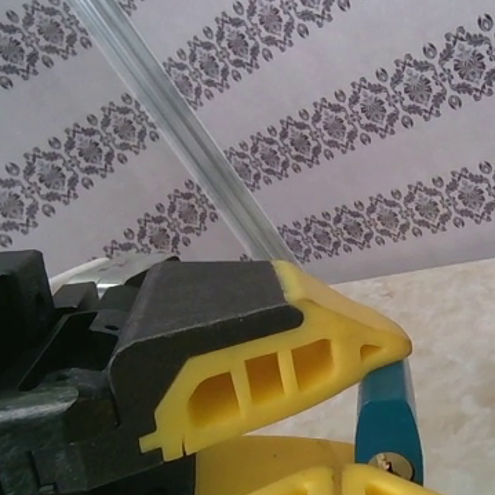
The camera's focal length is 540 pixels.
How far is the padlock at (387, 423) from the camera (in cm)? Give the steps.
Actual span ≈ 1.2 cm
Opposite edges: (358, 427), (415, 421)
Apparent span = √((415 − 358)² + (427 − 421)²) = 57 px
Distance from the camera = focal length × actual span / apparent span = 540 × 1.2 / 57 = 11.4 cm
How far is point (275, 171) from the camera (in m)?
0.737
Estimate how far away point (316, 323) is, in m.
0.115
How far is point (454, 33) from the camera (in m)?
0.502
